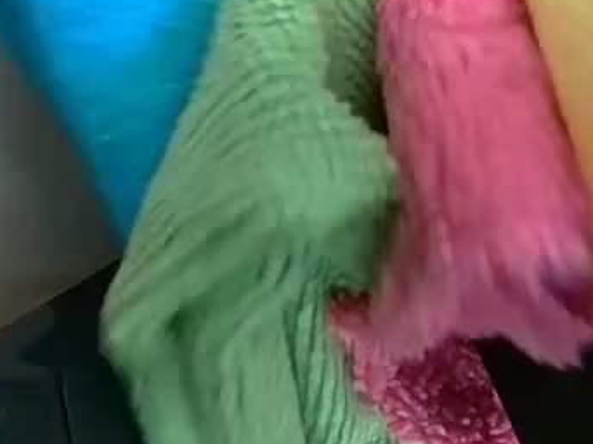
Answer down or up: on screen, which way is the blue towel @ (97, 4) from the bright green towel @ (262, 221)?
Up
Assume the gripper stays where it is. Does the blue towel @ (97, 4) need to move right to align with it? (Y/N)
Y
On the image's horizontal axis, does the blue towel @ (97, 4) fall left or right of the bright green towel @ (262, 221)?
Left
